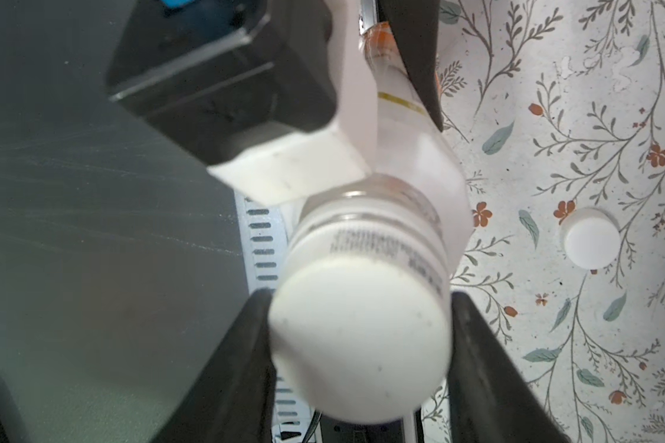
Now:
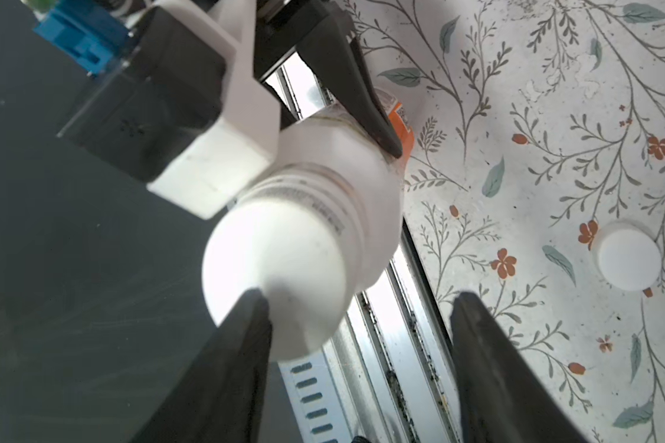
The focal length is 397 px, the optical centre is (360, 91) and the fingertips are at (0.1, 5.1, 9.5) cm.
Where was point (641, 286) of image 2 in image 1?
[592, 267]
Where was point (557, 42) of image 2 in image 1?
[610, 26]
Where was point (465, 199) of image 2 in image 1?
[464, 149]
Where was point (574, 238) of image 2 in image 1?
[550, 211]
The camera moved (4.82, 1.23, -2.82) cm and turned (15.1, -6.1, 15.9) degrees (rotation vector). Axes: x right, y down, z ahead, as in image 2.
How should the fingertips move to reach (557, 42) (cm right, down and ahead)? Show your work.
Match in image 1: (610, 26)
Lens distortion: small
Without the rotation = (610, 26) rotated by (-15.1, 6.1, -15.9) degrees = (649, 54)
Parallax in x = 649 - 557 = 92 px
Pixels from centre = 649 - 360 = 289 px
Depth = (focal length * move right - pixels from centre * move ahead) / parallax = (397 * 4.82 - 289 * (-2.82)) / 92 = (1913.54 - (-814.98)) / 92 = 2728.52 / 92 = 29.7 cm
Right of the camera: about 14.8 cm
Down from the camera: about -3.4 cm
Offset = (right, down, depth) - fingertips = (14.8, -3.4, 29.7) - (0.1, 5.1, 9.5) = (14.7, -8.5, 20.2) cm
Between the fingers? no
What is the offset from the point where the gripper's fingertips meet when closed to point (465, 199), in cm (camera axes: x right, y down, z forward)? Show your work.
Match in image 1: (464, 149)
Lens distortion: small
Without the rotation = (464, 149) rotated by (-15.1, 6.1, -15.9) degrees = (548, 224)
Parallax in x = 548 - 465 = 83 px
Pixels from centre = 548 - 360 = 188 px
Depth = (focal length * move right - pixels from centre * move ahead) / parallax = (397 * 4.82 - 188 * (-2.82)) / 83 = (1913.54 - (-530.16)) / 83 = 2443.7 / 83 = 29.4 cm
Right of the camera: about 7.8 cm
Down from the camera: about 7.4 cm
Offset = (right, down, depth) - fingertips = (7.8, 7.4, 29.4) - (0.1, 5.1, 9.5) = (7.7, 2.3, 19.9) cm
Between the fingers? no
